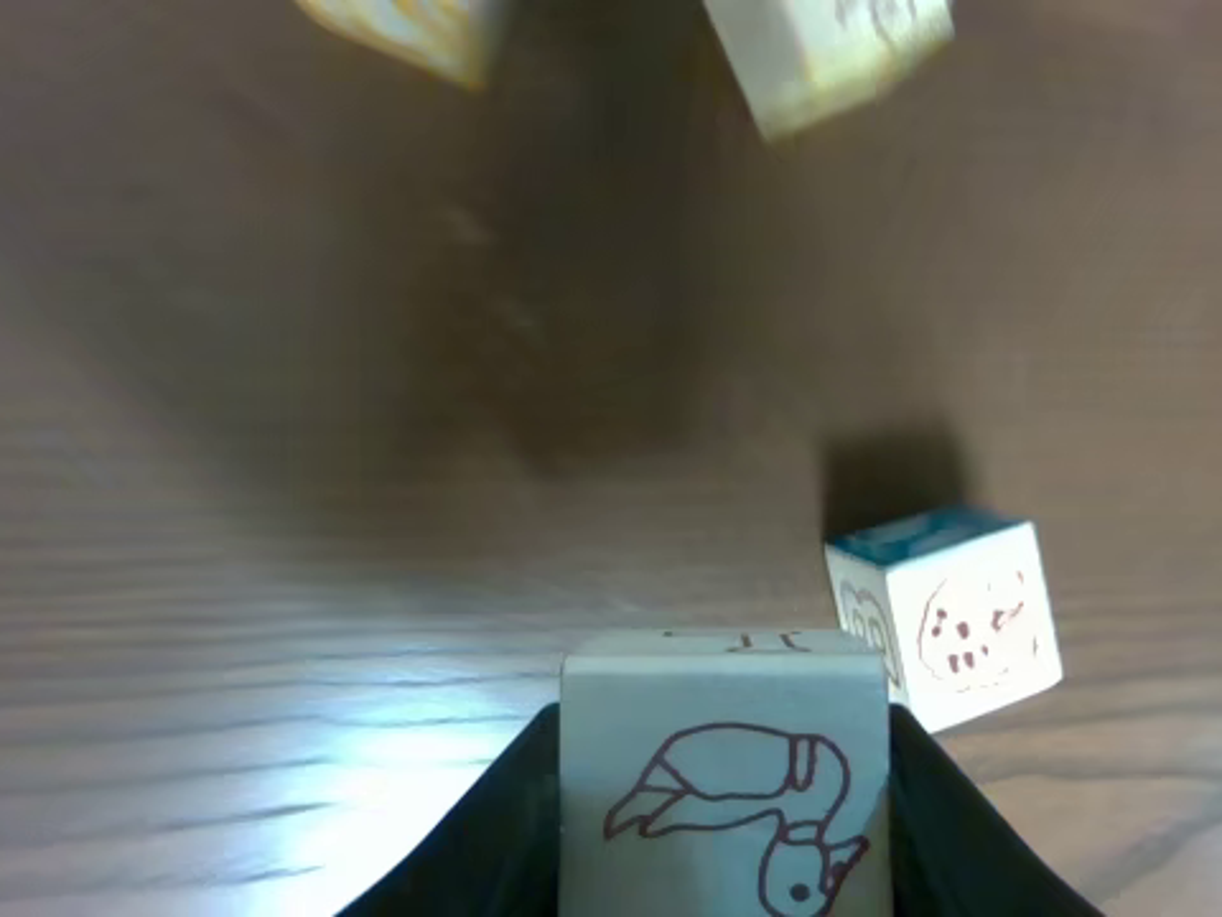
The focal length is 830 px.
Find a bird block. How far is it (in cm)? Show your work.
Pixel: (721, 722)
Edges: (561, 774), (887, 774)
Size in the image = 887 − 561 = 326 px
Real size ≈ 3.0 cm
Distance = focal length × real size ÷ size in the image = 830 × 3.0 ÷ 326 = 7.6 cm
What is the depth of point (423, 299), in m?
0.148
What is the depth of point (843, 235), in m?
0.170
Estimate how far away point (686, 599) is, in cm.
16.3
